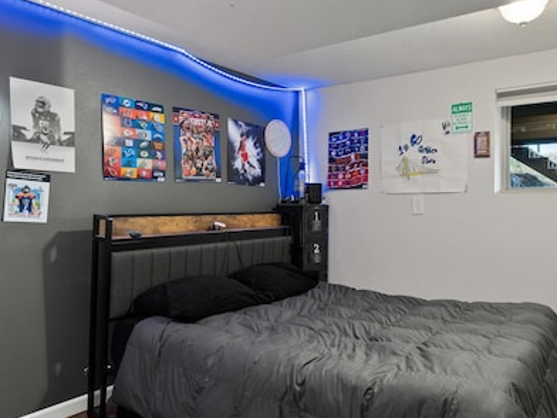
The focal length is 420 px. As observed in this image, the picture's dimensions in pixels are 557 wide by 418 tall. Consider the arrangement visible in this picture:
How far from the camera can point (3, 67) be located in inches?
101

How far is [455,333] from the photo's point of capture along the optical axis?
7.01 ft

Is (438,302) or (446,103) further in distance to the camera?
(446,103)

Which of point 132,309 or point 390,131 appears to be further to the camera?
point 390,131

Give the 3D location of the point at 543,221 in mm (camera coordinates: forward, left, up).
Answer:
(2902, -2003, -92)

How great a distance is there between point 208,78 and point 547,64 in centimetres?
267

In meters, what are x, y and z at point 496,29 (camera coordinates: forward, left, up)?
(2.59, -1.45, 1.19)

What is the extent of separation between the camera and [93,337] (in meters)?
2.76

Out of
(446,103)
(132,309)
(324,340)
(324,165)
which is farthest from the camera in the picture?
(324,165)

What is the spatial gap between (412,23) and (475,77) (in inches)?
62.8

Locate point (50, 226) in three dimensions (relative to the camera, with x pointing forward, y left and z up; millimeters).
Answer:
(2732, 1321, -104)

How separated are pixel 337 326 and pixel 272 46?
163 centimetres

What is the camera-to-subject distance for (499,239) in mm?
3100

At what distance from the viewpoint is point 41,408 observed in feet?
8.92

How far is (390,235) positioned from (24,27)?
296cm

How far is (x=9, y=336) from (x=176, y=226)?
1138 mm

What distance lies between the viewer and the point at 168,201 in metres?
3.31

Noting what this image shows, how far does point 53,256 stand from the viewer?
108 inches

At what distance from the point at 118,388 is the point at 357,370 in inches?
59.7

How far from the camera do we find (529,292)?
2958mm

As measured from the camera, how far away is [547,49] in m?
2.85

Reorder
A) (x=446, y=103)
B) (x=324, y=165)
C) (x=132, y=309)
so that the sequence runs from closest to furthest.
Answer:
(x=132, y=309) < (x=446, y=103) < (x=324, y=165)
